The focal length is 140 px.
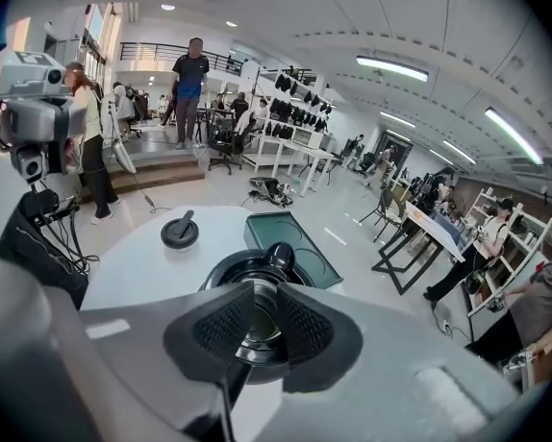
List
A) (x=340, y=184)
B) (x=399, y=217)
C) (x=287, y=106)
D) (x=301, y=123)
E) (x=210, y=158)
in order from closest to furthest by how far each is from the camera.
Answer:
(x=399, y=217), (x=287, y=106), (x=210, y=158), (x=301, y=123), (x=340, y=184)

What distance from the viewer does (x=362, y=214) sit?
8.249ft

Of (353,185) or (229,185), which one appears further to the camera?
(353,185)

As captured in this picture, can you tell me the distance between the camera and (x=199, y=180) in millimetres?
1994

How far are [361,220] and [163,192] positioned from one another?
2954 mm

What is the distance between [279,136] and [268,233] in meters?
2.84

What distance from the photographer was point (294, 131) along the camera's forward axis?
2191 mm

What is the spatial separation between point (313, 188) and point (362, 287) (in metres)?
1.95

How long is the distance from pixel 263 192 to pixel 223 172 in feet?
3.17

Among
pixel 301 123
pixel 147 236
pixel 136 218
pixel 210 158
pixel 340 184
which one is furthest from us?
pixel 340 184

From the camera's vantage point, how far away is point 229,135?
2202 mm

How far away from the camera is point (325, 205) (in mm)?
2387

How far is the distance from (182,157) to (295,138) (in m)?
1.98

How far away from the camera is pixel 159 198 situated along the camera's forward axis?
1453 mm

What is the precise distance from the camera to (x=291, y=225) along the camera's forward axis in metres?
0.40

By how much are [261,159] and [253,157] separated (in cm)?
23.3

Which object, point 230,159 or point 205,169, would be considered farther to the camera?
point 230,159

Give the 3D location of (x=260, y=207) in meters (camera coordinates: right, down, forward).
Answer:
(-0.203, -0.179, 1.851)

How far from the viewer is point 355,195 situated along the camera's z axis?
327.9cm

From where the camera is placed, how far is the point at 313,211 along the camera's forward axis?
210.1 cm

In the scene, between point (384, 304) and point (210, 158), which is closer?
point (384, 304)

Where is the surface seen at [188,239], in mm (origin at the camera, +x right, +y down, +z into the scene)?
(-190, 43, 287)

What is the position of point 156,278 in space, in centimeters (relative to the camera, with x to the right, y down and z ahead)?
(-25.9, 13.0, 25.1)
